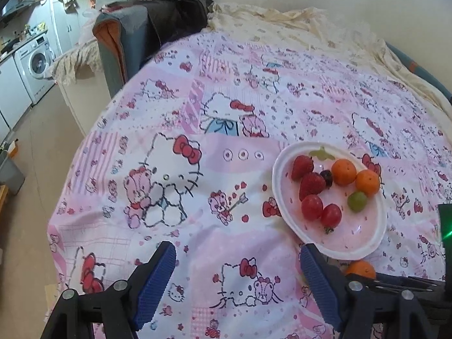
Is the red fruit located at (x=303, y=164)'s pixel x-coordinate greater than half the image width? yes
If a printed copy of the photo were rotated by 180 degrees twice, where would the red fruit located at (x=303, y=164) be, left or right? right
